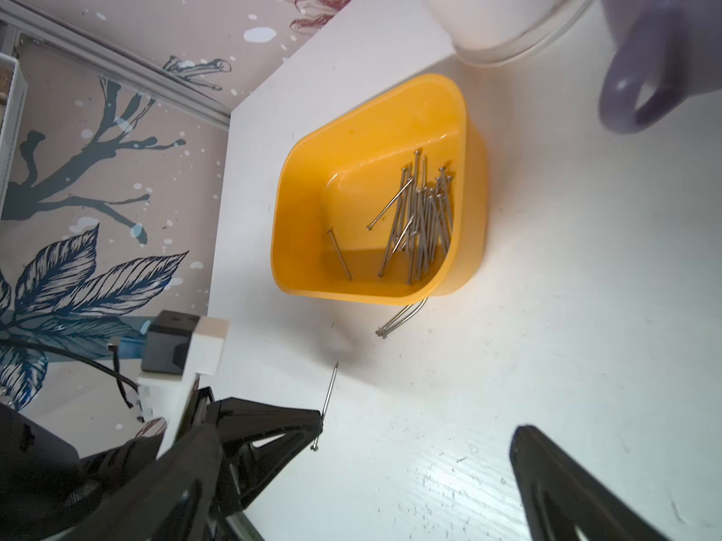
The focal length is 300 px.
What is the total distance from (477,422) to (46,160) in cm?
77.6

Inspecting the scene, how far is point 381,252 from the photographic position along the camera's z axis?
323mm

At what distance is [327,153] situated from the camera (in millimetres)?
351

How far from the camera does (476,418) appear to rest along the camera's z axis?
237mm

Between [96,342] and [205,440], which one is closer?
[205,440]

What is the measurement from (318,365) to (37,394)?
560 mm

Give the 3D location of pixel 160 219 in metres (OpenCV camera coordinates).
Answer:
(-0.433, -0.103, 0.659)

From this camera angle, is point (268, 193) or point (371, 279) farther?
point (268, 193)

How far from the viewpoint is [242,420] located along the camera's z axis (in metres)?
0.21

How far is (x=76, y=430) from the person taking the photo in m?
0.58

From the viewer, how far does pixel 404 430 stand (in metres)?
0.28

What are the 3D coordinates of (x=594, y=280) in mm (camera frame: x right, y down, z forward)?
(150, 6, 194)

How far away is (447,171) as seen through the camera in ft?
0.91

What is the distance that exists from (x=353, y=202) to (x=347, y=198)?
1.3 centimetres

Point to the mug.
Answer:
(660, 70)

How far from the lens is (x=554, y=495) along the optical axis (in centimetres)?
7.5

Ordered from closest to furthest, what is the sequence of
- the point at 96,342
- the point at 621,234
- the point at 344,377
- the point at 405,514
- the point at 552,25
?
the point at 621,234
the point at 552,25
the point at 405,514
the point at 344,377
the point at 96,342

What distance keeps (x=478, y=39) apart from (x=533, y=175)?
10.6 cm
